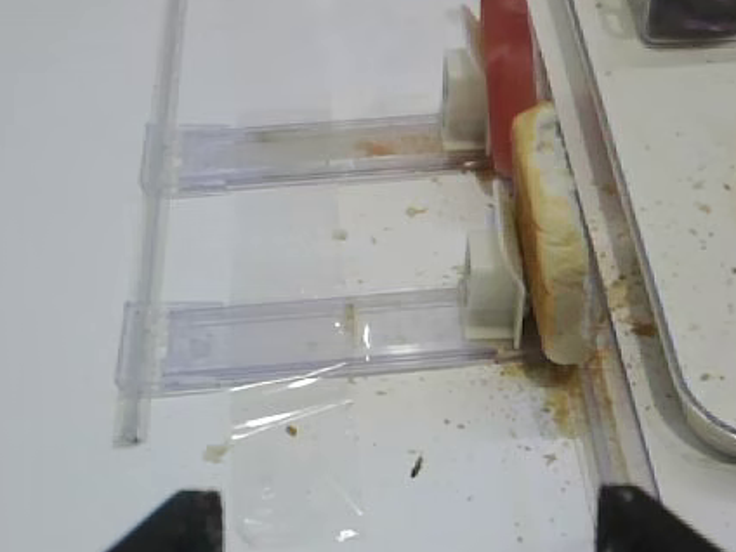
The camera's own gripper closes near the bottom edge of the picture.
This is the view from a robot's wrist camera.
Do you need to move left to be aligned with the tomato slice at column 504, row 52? No
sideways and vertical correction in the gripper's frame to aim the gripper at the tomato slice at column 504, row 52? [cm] Right by 3.9 cm, up by 5.7 cm
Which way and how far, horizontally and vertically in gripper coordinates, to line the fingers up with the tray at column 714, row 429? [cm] Right by 10.8 cm, down by 6.3 cm
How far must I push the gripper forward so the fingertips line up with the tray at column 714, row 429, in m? 0.162 m
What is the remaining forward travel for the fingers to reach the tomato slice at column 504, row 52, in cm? 23.7 cm
